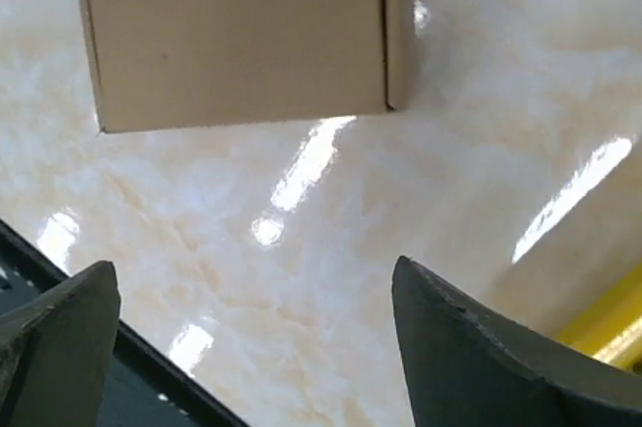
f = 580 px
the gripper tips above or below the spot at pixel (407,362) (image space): Above.
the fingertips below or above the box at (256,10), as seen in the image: Below.
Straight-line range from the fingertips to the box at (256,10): 11 cm.
